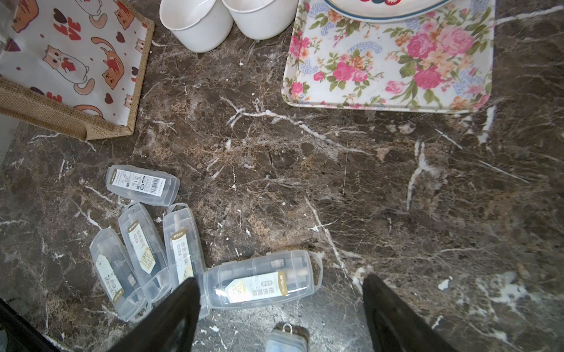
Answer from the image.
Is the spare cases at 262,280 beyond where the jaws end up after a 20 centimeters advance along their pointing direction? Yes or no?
no
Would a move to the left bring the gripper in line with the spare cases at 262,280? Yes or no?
yes
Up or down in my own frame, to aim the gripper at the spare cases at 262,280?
down
